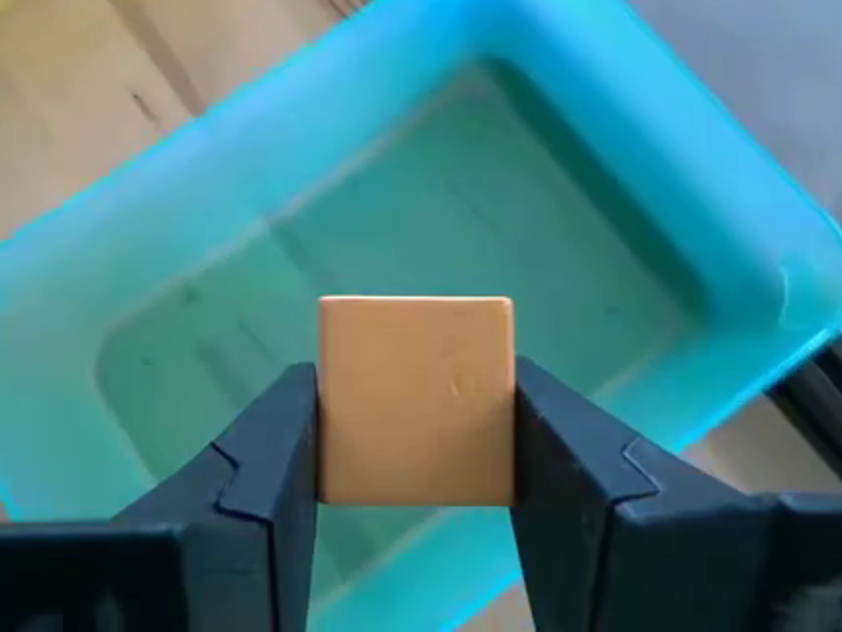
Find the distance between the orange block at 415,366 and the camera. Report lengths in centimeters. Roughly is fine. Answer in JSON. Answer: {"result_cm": 9}
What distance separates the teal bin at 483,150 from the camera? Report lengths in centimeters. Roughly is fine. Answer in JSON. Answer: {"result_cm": 22}
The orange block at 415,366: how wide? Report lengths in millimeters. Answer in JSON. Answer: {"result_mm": 28}
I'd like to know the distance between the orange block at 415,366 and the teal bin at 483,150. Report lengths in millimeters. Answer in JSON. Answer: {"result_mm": 146}
